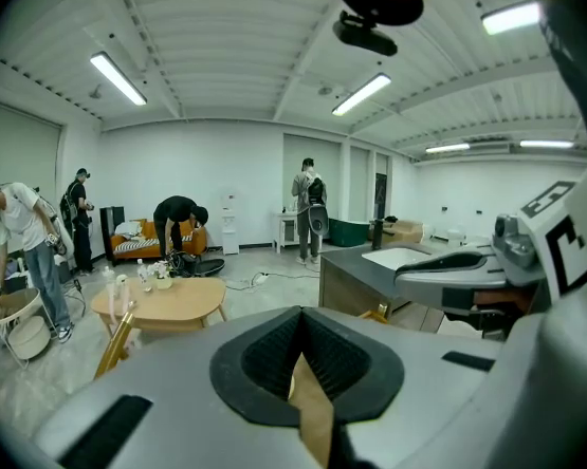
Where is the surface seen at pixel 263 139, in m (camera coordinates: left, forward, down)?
(0.608, 2.931, -1.912)

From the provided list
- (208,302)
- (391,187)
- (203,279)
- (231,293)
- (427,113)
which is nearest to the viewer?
(208,302)

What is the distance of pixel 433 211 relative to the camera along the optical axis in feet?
13.615

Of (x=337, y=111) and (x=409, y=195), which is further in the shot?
(x=409, y=195)

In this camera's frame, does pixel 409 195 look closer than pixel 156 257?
No

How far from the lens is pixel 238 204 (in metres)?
3.041

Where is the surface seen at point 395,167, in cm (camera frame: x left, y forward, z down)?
(-307.5, 414.0, -204.3)

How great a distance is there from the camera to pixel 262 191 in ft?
10.283

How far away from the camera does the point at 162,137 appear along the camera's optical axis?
229.8cm

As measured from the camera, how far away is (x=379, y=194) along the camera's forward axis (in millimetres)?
4331

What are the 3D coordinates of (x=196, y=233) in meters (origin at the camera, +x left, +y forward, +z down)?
(1.623, 2.453, -0.004)

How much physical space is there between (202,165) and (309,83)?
231.8 cm

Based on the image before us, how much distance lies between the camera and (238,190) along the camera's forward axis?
298.9cm

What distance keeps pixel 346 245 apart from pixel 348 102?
2684mm

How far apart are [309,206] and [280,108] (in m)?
1.815

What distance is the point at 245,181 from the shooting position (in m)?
2.997

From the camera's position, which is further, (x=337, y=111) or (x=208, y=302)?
(x=337, y=111)

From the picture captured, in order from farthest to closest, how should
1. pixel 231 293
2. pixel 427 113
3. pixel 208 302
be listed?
pixel 427 113
pixel 231 293
pixel 208 302

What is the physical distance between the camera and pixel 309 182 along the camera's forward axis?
2178 millimetres

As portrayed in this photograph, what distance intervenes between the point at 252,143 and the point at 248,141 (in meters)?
0.094

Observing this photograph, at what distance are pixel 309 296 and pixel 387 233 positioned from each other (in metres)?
2.633

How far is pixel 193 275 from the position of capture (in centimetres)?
185.7

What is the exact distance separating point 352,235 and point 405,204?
110.69 inches
